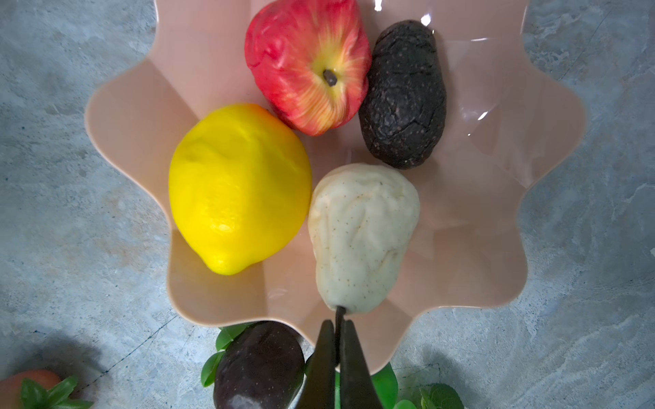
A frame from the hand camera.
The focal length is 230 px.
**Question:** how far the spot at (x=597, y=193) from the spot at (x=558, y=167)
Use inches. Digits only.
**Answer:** 1.8

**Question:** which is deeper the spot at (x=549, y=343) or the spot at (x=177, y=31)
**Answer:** spot at (x=549, y=343)

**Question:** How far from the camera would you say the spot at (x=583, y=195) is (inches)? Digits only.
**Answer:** 8.1

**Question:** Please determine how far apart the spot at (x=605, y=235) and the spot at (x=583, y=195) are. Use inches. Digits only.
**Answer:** 1.7

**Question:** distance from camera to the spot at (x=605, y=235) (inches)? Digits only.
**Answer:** 8.2

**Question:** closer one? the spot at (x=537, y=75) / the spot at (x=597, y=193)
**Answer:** spot at (x=537, y=75)

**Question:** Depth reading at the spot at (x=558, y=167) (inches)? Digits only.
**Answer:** 7.9

